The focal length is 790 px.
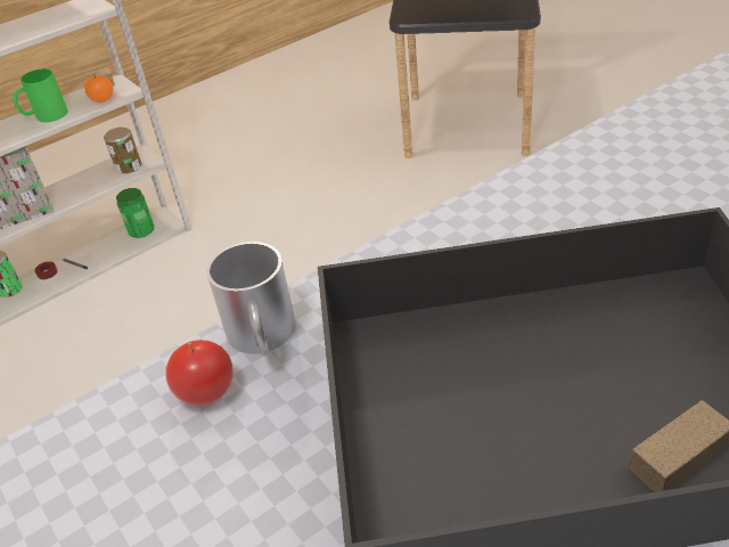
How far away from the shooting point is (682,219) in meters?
0.77

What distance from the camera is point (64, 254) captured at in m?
2.37

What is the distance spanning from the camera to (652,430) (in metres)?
0.67

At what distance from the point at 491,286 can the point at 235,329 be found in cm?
25.7

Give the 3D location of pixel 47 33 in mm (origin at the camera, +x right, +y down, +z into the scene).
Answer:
(-742, -562, 1898)

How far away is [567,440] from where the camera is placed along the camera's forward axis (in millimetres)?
669

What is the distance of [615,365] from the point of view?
72.5 centimetres

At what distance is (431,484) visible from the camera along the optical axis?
65.1 cm

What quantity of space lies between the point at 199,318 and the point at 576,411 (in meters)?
1.56

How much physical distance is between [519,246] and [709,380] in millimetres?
211

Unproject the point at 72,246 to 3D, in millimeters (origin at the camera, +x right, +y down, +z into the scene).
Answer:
(-871, -80, 2415)

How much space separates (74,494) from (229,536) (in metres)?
0.15

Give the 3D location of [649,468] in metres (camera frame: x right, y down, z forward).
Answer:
(0.224, 0.154, 0.614)

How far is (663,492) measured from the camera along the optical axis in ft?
1.78

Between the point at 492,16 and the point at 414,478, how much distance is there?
1886 millimetres

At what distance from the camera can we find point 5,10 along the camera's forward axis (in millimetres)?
2585

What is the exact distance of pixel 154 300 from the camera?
7.199 feet
